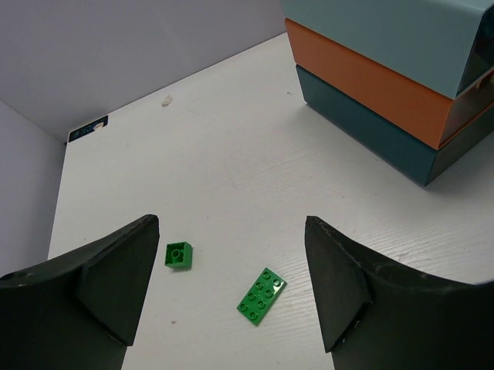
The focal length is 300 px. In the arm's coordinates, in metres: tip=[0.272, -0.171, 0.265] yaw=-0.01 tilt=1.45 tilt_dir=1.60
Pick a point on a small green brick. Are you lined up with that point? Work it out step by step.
Small green brick: pixel (259, 298)
Going straight down, the gripper lands at: (304, 312)
Gap right in the picture ≈ -0.051 m
Gap up in the picture ≈ 0.017 m
Picture right, in the arm's axes = (cos(yaw), sin(yaw)) = (cos(-0.01), sin(-0.01)) = (1.000, -0.010)
Picture up, in the arm's axes = (-sin(yaw), cos(yaw)) = (0.010, 1.000)
Move = gap right × picture right + gap up × picture up = -0.051 × (1.000, -0.010) + 0.017 × (0.010, 1.000) = (-0.051, 0.018) m
New position = tip + move = (0.272, -0.171) + (-0.051, 0.018) = (0.221, -0.153) m
Length of the move = √((-0.051)² + 0.018²) = 0.054 m
Lined up (within 0.02 m)? 0.054 ≥ 0.02, so no
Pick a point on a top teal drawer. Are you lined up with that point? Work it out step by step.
Top teal drawer: pixel (436, 42)
Going straight down, the gripper lands at: (304, 312)
Gap right in the picture ≈ 0.143 m
Gap up in the picture ≈ 0.141 m
Picture right, in the arm's axes = (cos(yaw), sin(yaw)) = (cos(-0.01), sin(-0.01)) = (1.000, -0.010)
Picture up, in the arm's axes = (-sin(yaw), cos(yaw)) = (0.010, 1.000)
Move = gap right × picture right + gap up × picture up = 0.143 × (1.000, -0.010) + 0.141 × (0.010, 1.000) = (0.144, 0.140) m
New position = tip + move = (0.272, -0.171) + (0.144, 0.140) = (0.416, -0.031) m
Length of the move = √(0.144² + 0.140²) = 0.201 m
Lined up (within 0.02 m)? 0.201 ≥ 0.02, so no
